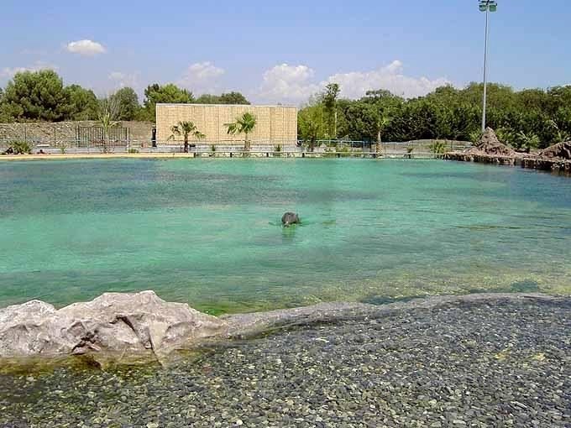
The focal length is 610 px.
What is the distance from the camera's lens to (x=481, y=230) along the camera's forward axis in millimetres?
13617

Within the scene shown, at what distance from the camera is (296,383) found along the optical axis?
4.80 metres

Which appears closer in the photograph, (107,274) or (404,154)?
(107,274)

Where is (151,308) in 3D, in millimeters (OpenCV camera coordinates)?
(-1336, 942, 6035)

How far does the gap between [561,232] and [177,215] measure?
9110 mm

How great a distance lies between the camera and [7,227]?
13.4 meters

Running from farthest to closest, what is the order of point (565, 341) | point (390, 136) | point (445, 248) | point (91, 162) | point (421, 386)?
point (390, 136), point (91, 162), point (445, 248), point (565, 341), point (421, 386)

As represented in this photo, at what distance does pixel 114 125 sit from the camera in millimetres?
47188

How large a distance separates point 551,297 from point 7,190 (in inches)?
720

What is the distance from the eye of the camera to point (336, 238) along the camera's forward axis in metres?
12.5

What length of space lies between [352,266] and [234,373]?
201 inches

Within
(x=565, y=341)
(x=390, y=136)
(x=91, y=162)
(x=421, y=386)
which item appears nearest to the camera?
(x=421, y=386)

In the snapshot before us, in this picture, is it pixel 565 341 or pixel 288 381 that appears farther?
pixel 565 341

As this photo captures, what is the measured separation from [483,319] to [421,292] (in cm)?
172

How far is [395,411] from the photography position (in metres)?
4.30

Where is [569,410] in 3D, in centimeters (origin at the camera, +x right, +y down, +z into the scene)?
(202, 140, 430)

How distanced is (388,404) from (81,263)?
23.0 ft

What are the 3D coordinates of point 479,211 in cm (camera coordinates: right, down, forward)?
(546, -8, 1698)

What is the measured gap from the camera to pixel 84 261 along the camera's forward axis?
1016 centimetres

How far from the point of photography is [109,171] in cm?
2914

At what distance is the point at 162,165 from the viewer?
109 feet

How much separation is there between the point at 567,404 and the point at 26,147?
3936 cm

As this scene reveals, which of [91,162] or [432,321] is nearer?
[432,321]
